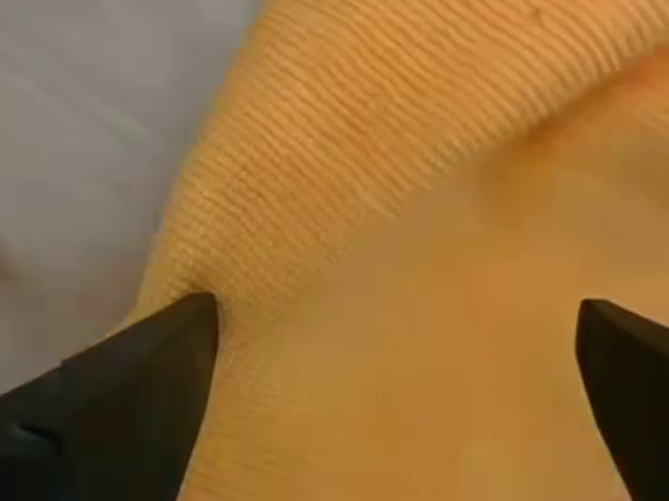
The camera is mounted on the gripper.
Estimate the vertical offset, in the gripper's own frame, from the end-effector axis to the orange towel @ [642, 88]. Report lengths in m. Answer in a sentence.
It's 0.034 m up in the gripper's frame.
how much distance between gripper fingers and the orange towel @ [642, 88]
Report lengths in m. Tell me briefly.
Something like 0.083 m.
